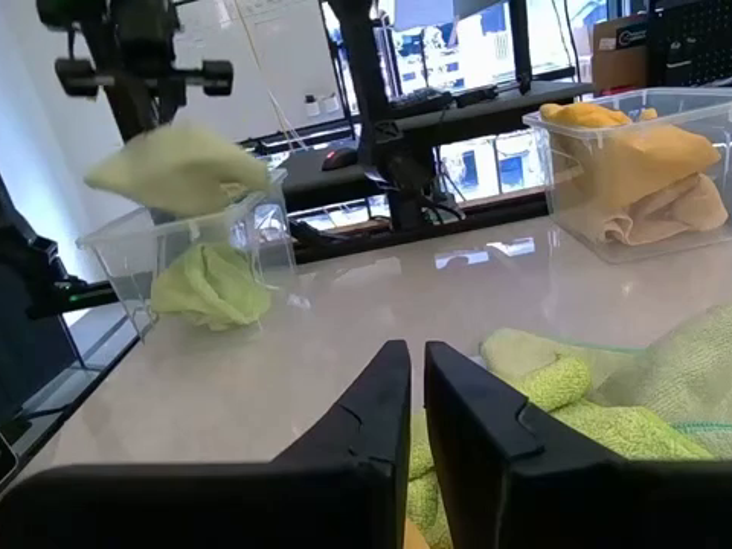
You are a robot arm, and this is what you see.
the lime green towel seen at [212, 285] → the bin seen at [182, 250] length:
5 centimeters
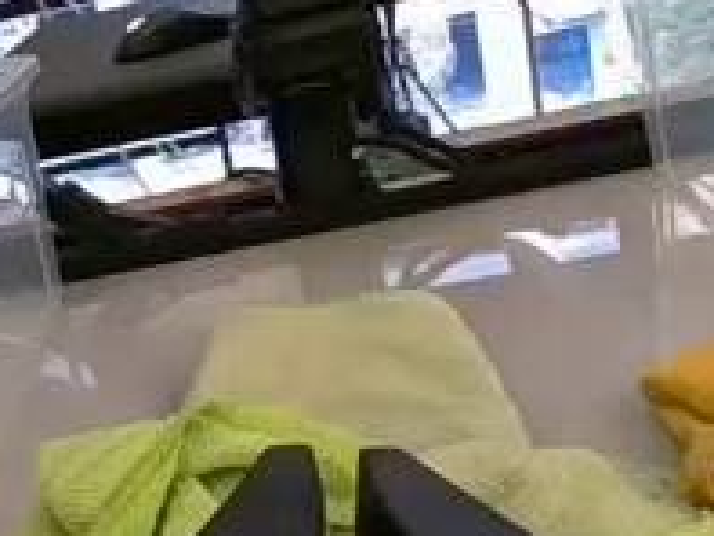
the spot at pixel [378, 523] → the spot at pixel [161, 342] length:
55 centimeters
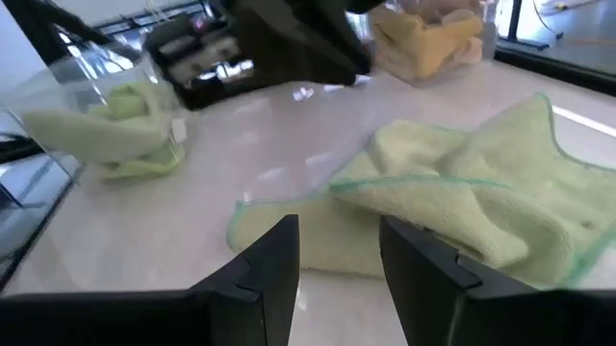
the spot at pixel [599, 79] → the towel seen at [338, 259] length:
44 centimeters
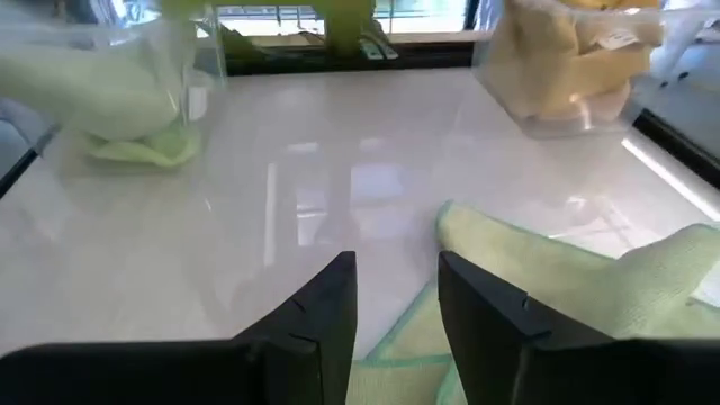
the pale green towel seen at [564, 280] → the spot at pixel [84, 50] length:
42 centimeters
